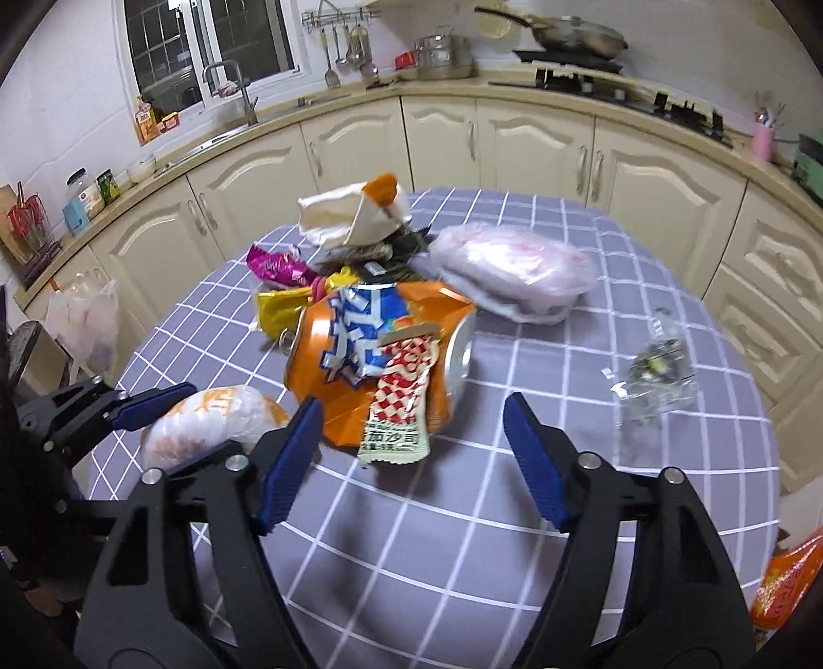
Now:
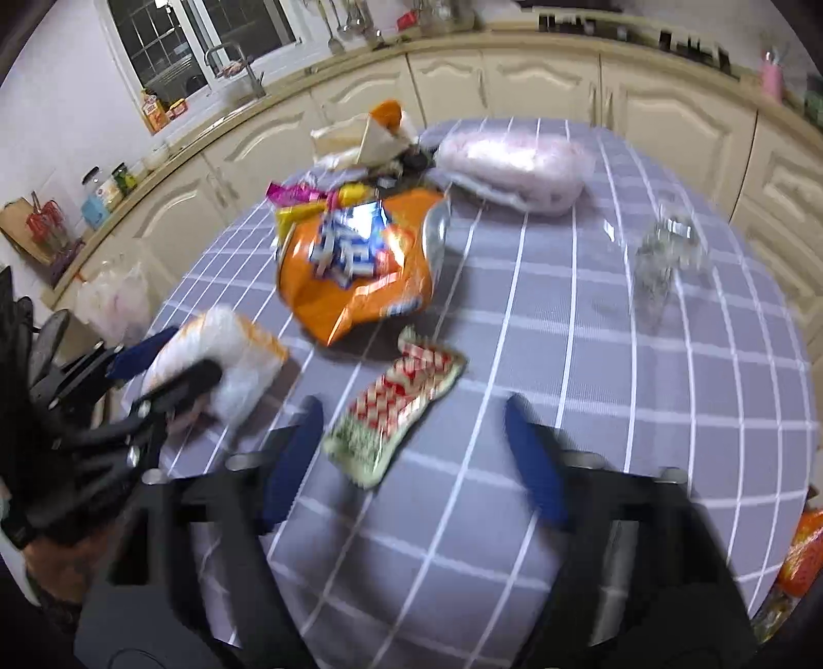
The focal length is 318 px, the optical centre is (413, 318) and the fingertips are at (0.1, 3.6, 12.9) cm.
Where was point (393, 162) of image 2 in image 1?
[383, 246]
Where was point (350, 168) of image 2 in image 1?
[337, 247]
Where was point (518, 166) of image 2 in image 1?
[521, 278]
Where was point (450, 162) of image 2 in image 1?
[446, 258]
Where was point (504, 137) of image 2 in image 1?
[501, 227]
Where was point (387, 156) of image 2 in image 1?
[378, 237]
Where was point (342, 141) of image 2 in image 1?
[332, 215]
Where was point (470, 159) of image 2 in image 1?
[470, 262]
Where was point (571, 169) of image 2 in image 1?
[574, 283]
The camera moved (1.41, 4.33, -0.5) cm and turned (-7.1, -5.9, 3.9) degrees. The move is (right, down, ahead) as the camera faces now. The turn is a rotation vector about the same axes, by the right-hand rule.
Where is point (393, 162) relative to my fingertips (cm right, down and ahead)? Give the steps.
Same point in image 1: (383, 246)
Lens distortion: too large to triangulate
Depth ≈ 25.2 cm
Right of the camera ≈ -1.8 cm
Down from the camera ≈ -13.5 cm
Offset = (right, down, depth) - fingertips = (-1.8, -13.5, 25.2) - (0.1, 3.6, 12.9) = (-1.9, -17.1, 12.3) cm
Between the fingers? no
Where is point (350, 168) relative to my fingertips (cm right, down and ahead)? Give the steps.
Same point in image 1: (337, 247)
Lens distortion: too large to triangulate
Depth ≈ 23.9 cm
Right of the camera ≈ -5.3 cm
Down from the camera ≈ -12.5 cm
Offset = (right, down, depth) - fingertips = (-5.3, -12.5, 23.9) - (0.1, 3.6, 12.9) = (-5.4, -16.1, 11.0) cm
Between the fingers? no
